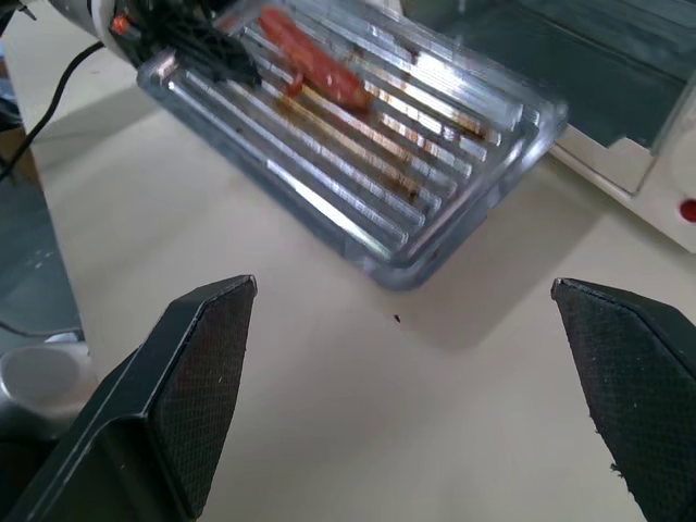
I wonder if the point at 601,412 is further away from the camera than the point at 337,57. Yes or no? no
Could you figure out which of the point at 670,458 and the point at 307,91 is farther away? the point at 307,91
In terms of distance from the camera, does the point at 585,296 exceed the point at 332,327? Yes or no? no
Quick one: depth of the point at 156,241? 295 mm
